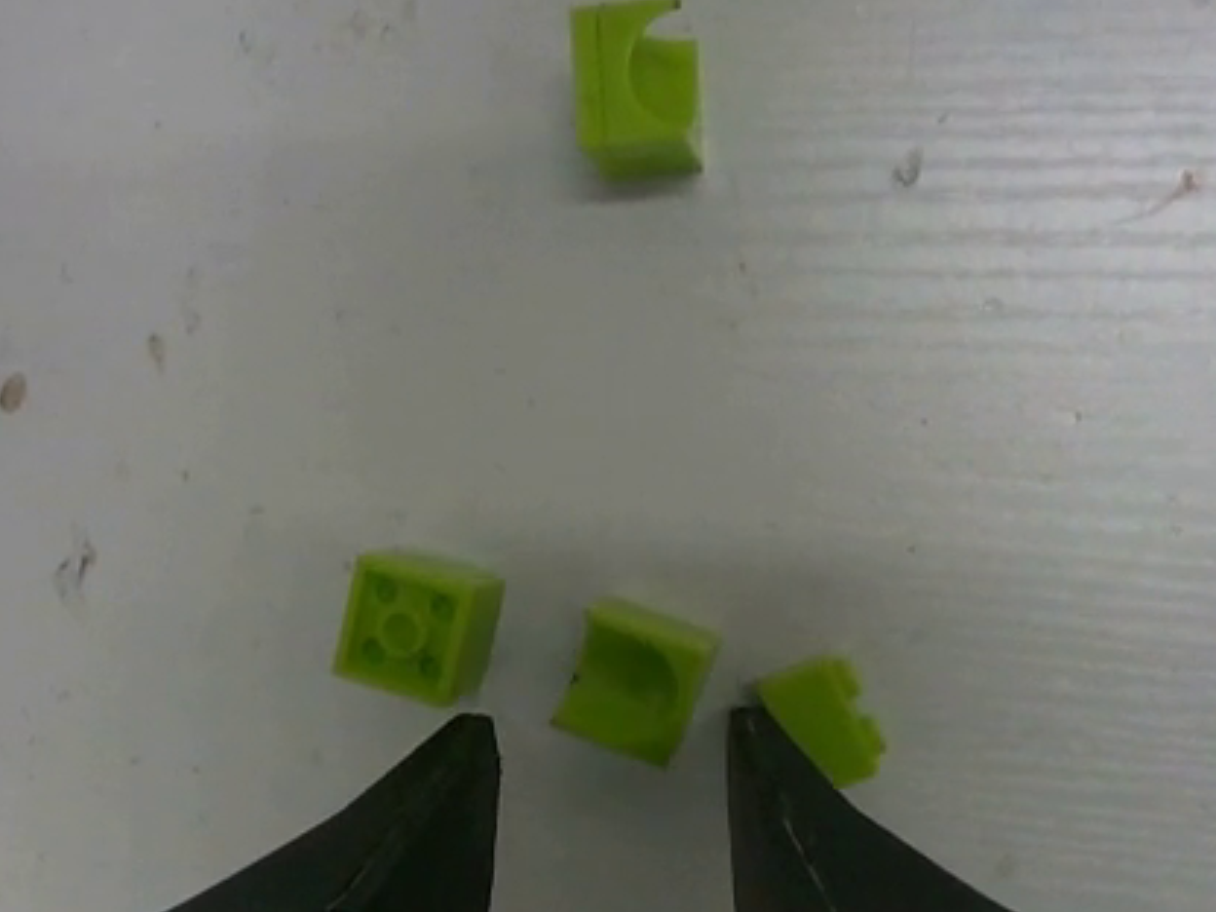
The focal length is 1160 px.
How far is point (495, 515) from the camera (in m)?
0.156
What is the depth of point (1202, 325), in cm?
13.7
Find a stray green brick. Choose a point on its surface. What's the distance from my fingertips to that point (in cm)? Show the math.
Where the fingertips would meet: pixel (611, 736), depth ≈ 14.9 cm
Stray green brick: pixel (422, 615), depth ≈ 14.7 cm
Forward = object depth - fingertip depth = 14.7 - 14.9 = -0.2 cm
Right of the fingertips ≈ -2.4 cm
Down from the fingertips ≈ -1.6 cm
Straight-line distance = sqrt(forward^2 + right^2 + down^2) = sqrt((-0.2)^2 + (-2.4)^2 + (-1.6)^2) = 2.9 cm
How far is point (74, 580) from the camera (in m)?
0.169
